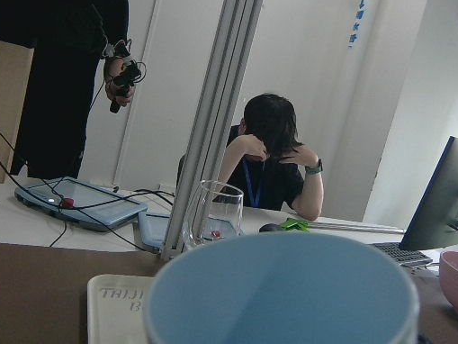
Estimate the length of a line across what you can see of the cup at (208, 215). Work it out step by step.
Real size ≈ 7.4 cm
Edges: (185, 213), (241, 218)
Apparent size = √((241 − 185)² + (218 − 213)²) = 56 px
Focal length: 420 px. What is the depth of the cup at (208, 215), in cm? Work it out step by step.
Distance from the camera = focal length × real size ÷ apparent size = 420 × 7.4 ÷ 56 = 55.5 cm
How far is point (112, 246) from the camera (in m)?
0.967
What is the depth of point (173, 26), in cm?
254.9
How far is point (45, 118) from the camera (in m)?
1.532
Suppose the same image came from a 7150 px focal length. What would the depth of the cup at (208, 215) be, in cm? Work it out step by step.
Distance from the camera = focal length × real size ÷ apparent size = 7150 × 7.4 ÷ 56 = 944.8 cm
